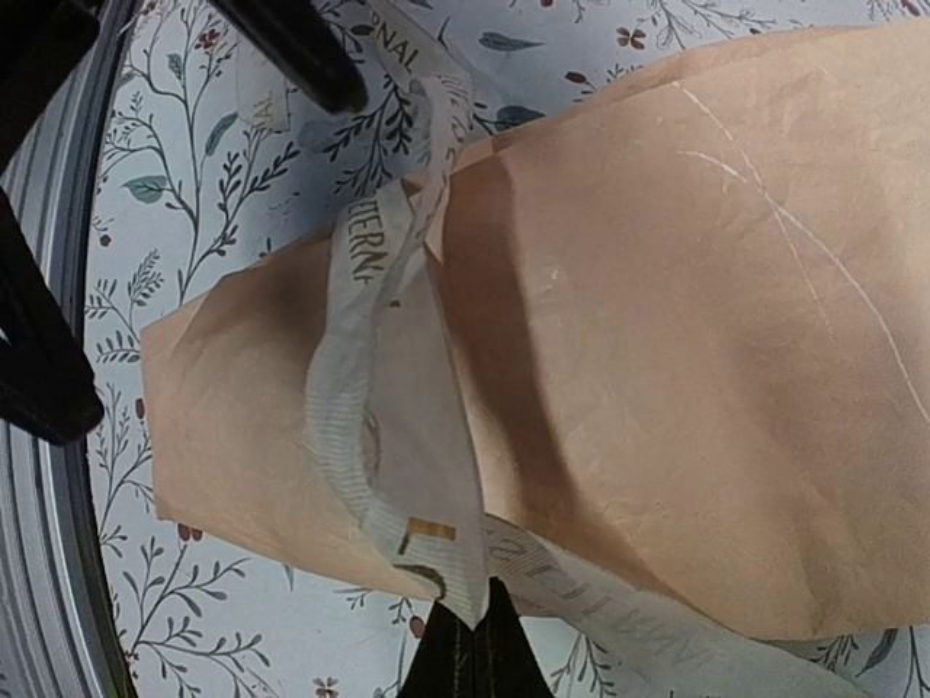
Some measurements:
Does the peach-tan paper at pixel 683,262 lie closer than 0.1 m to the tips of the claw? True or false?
true
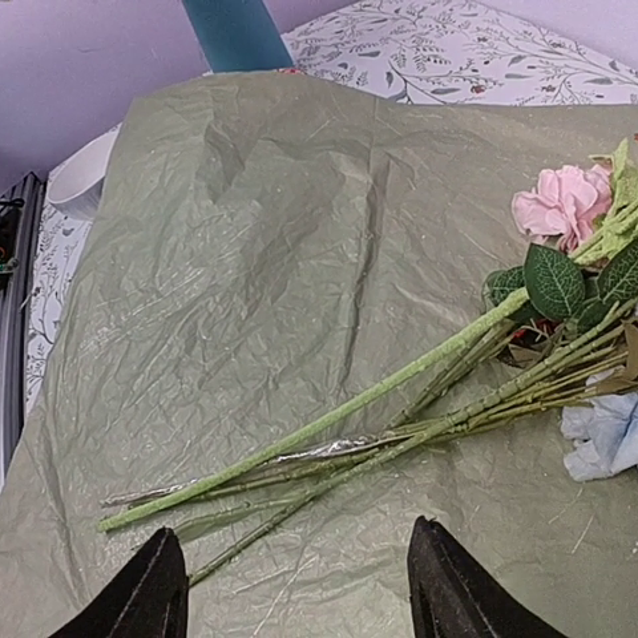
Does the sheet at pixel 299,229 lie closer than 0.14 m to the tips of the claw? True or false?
false
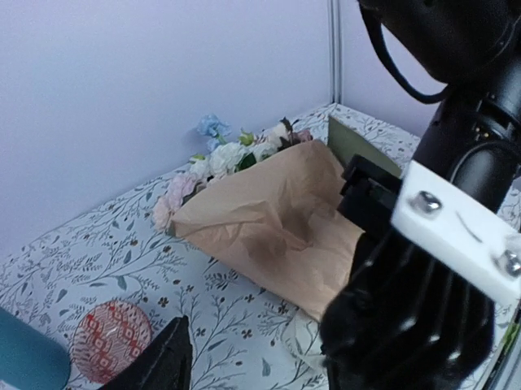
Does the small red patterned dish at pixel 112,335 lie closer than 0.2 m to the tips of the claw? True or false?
false
